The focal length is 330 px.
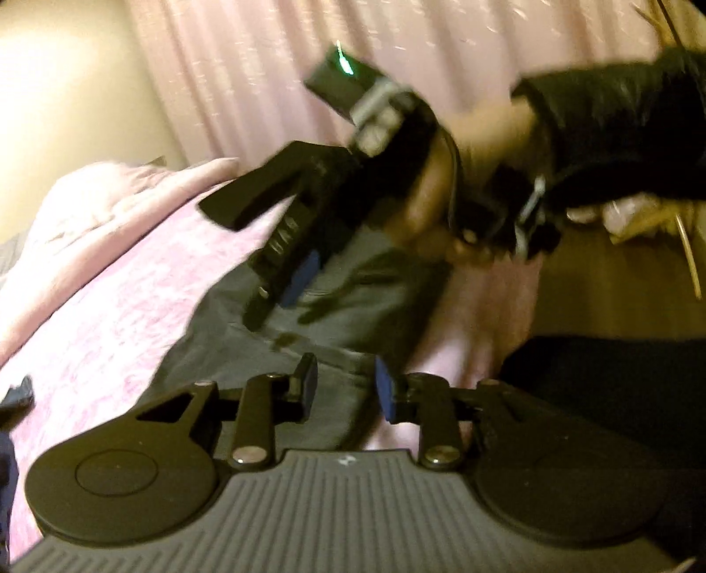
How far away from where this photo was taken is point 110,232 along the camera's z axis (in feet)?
2.516

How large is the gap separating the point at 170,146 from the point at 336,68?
1.644m

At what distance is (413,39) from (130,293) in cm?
100.2

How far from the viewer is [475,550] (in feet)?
0.111

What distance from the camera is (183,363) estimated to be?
11.04 inches

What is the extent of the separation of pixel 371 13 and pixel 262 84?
1.572ft

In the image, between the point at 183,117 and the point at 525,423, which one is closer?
the point at 525,423

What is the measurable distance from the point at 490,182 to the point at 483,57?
34.00 inches

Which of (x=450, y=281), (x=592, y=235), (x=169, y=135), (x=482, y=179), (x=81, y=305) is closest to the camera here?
(x=482, y=179)

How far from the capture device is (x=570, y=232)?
1050 millimetres

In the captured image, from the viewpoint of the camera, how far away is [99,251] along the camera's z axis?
0.737 meters

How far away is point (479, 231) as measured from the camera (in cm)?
18.0

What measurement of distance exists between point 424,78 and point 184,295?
0.888 meters

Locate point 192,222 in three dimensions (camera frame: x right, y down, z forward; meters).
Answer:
(-0.409, -0.161, 0.769)

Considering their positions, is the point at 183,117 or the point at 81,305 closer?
the point at 81,305

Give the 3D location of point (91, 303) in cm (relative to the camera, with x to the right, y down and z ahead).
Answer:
(-59.4, 4.5, 57.5)

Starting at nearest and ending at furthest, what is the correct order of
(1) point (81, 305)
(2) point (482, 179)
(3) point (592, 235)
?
(2) point (482, 179) < (1) point (81, 305) < (3) point (592, 235)

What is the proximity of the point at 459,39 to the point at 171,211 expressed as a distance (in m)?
1.030

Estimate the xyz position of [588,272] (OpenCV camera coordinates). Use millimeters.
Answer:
(781, -38, 866)

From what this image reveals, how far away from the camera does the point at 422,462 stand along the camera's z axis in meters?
0.060

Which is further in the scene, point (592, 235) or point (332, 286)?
point (592, 235)

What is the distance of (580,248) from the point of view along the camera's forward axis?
3.164 feet

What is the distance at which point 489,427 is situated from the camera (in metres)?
0.068
